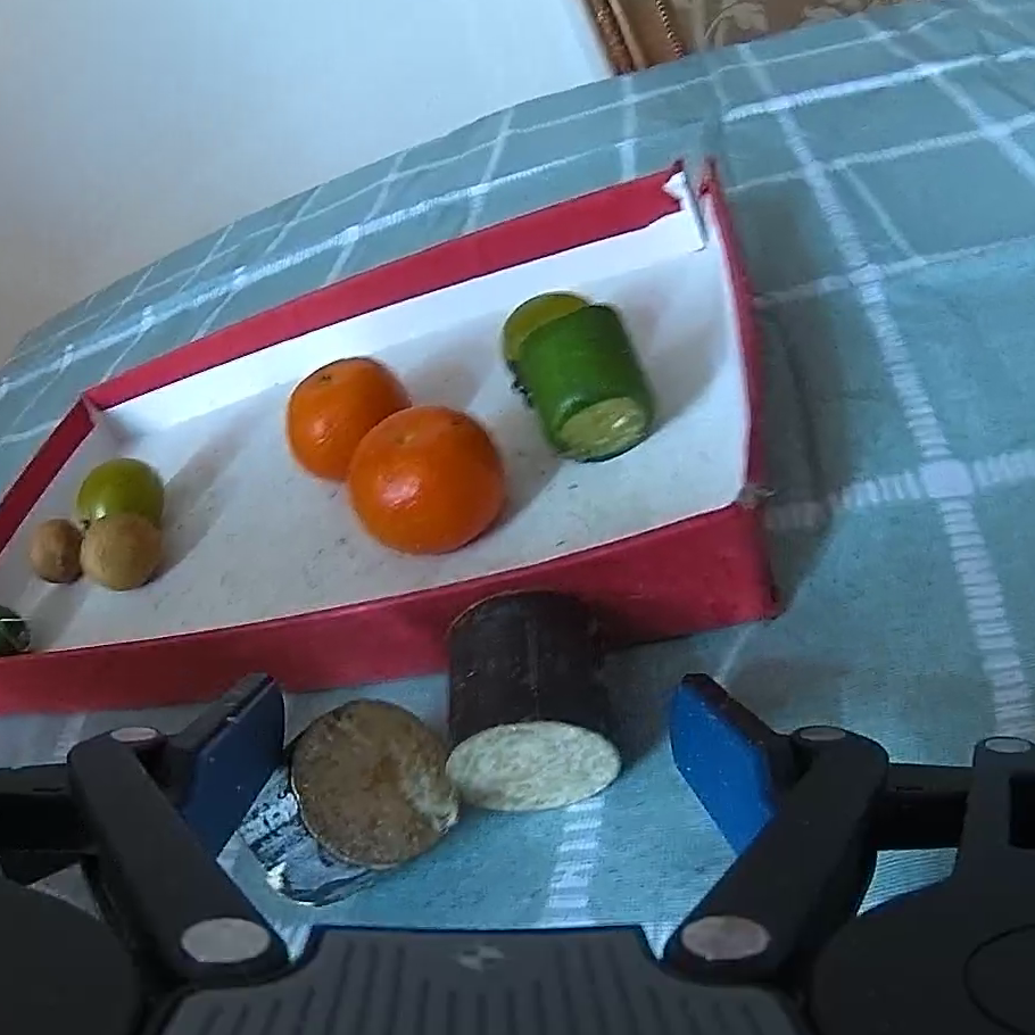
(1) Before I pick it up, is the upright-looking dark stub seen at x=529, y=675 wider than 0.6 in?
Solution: yes
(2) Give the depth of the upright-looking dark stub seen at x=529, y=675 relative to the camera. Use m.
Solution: 0.154
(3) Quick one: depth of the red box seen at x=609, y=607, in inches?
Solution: 6.9
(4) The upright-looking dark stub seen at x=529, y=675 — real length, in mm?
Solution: 44
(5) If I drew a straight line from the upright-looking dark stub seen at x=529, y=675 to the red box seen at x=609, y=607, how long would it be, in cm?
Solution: 3.0
